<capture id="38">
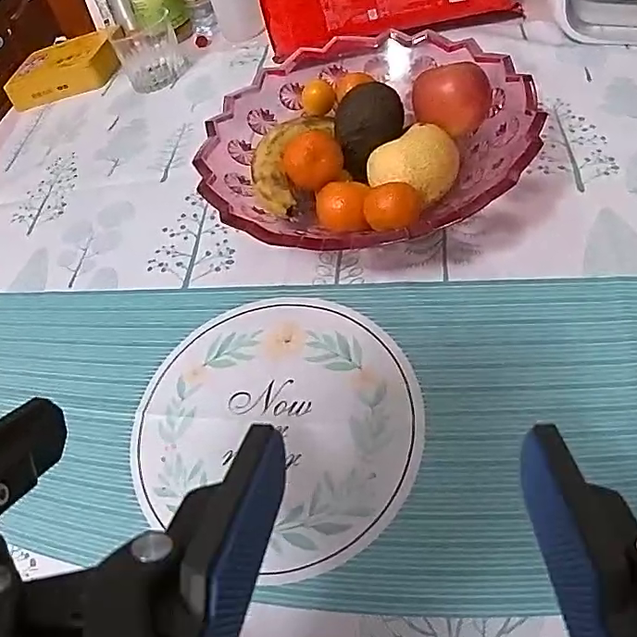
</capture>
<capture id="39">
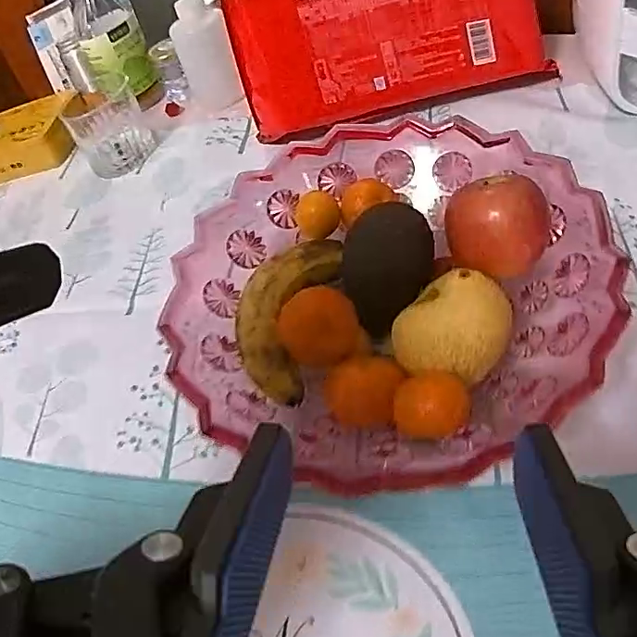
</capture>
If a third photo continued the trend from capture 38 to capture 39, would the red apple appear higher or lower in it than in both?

lower

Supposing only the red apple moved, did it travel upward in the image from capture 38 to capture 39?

no

